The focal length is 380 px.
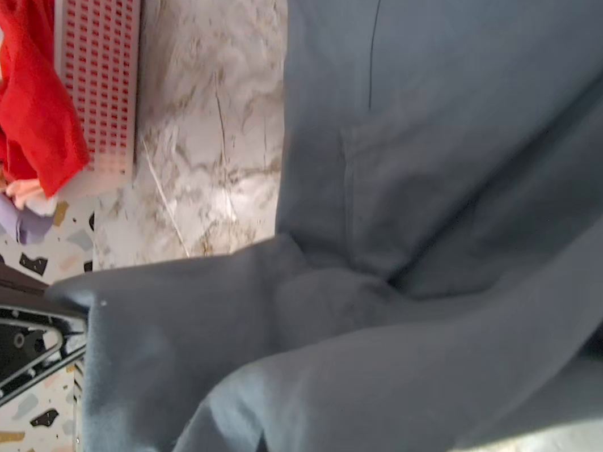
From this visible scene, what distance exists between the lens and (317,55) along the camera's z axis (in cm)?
29.0

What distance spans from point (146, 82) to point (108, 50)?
54 mm

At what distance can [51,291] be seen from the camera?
0.17 m

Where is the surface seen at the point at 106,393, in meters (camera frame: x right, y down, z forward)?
(-0.074, 0.059, 0.143)

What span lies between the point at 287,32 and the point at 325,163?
0.11 metres

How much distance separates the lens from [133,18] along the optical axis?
470 mm

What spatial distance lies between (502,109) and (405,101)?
0.06m

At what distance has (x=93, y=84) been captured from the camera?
43.7 cm

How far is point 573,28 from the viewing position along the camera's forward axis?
0.596 ft

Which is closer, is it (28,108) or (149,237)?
(28,108)

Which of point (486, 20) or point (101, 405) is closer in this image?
point (101, 405)

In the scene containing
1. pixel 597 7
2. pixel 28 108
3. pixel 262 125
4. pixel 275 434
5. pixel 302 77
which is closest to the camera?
pixel 275 434

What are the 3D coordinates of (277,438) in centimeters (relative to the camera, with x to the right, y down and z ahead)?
(-0.5, 4.4, 8.4)

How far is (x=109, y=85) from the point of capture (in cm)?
45.4

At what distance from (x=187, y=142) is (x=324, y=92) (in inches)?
7.83

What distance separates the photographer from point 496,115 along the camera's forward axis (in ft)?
0.66

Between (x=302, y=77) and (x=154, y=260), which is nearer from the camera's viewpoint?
(x=302, y=77)

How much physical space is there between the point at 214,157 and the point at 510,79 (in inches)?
10.70

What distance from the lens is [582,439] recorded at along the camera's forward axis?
186mm

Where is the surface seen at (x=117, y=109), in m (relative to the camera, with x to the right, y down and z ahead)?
(-0.229, -0.135, 0.467)

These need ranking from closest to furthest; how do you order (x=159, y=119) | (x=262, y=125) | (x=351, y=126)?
(x=351, y=126)
(x=262, y=125)
(x=159, y=119)

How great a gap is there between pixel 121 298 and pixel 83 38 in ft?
1.24

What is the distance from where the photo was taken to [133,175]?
0.52 metres
